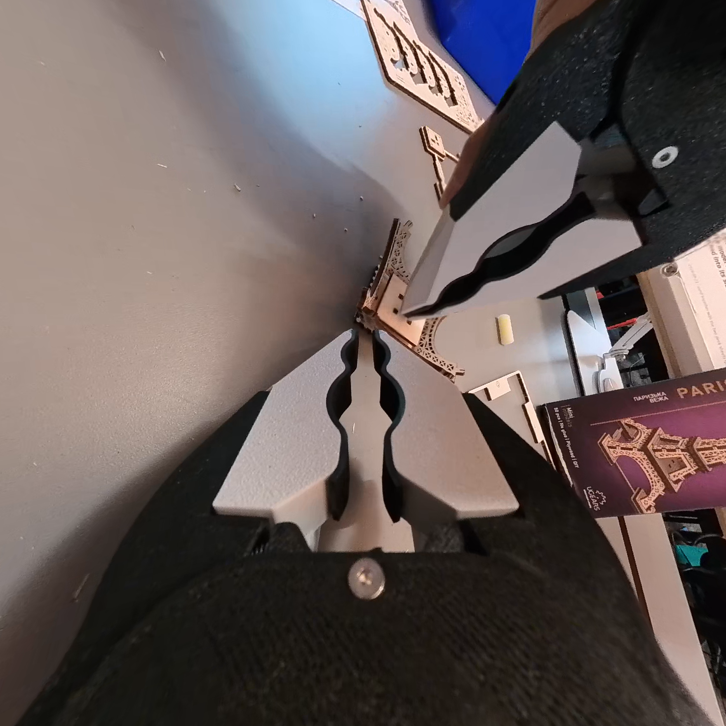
When you look at this picture and think about how far things are from the camera, which would you say is nearer, point (x=688, y=627) or point (x=130, y=403)? Point (x=130, y=403)
Tell me how far into the scene point (x=446, y=48) sits, measured from the camera. A rough figure will do. 38 cm
Where along the depth axis is point (x=125, y=147), counting from the camera? A rough figure will do. 12 cm
Estimate depth: point (x=701, y=515). A rough figure will do. 120 cm
Compute the depth of point (x=20, y=150) in camera coordinates. A rough figure will do. 10 cm
